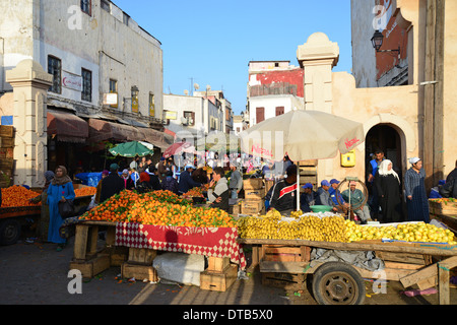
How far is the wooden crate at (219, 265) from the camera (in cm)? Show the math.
Opposite edges: (207, 264), (230, 264)
Real size ≈ 36.9 cm
Size in the image = 230 - 207 = 23 px
Focal length ≈ 330 px
Distance from the camera = focal length * real size / size in the image = 330 * 36.9 / 23 = 529.4 cm
